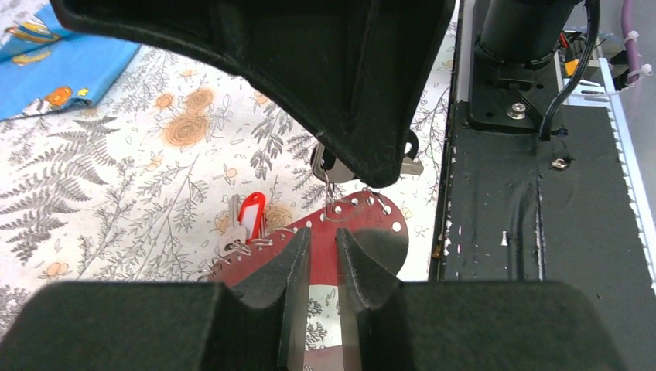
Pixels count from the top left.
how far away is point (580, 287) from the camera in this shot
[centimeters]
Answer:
20.0 centimeters
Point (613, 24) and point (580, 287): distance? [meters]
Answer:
0.285 meters
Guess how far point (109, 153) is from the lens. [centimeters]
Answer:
31.0 centimeters
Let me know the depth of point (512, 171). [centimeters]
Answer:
25.0 centimeters
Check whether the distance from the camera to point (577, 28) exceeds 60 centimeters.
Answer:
No
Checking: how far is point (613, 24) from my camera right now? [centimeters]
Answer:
32.4 centimeters
